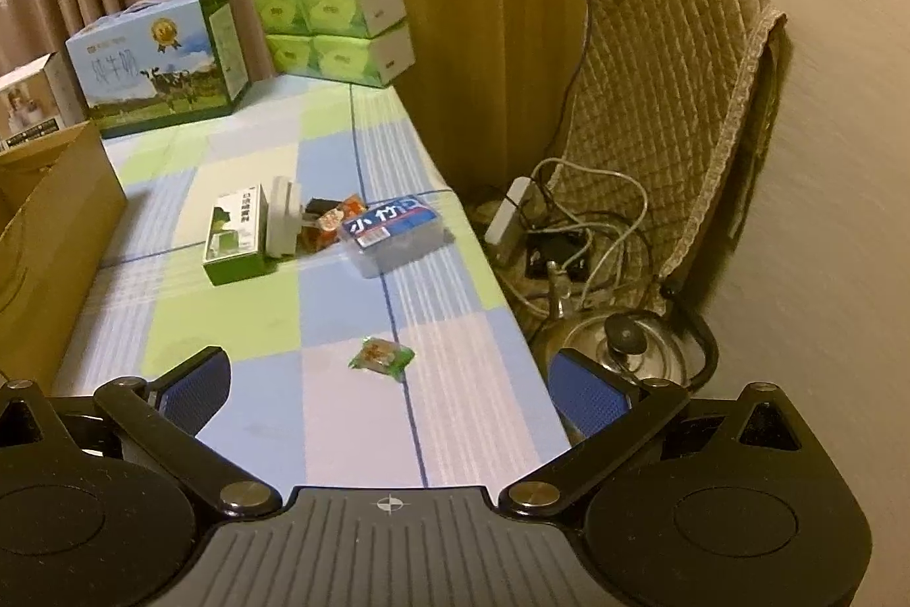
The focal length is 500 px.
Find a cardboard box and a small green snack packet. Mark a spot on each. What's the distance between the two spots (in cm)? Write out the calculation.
Cardboard box: at (28, 239), depth: about 37.4 cm
Small green snack packet: at (382, 356), depth: about 36.5 cm
Offset in the image plane: about 34.4 cm
Depth offset = 37.4 - 36.5 = 0.9 cm
Total distance = sqrt(offset in the image plane^2 + depth offset^2) = sqrt(34.4^2 + 0.9^2) = 34.4 cm
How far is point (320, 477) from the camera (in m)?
0.292
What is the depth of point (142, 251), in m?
0.517
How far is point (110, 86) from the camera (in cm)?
72.2
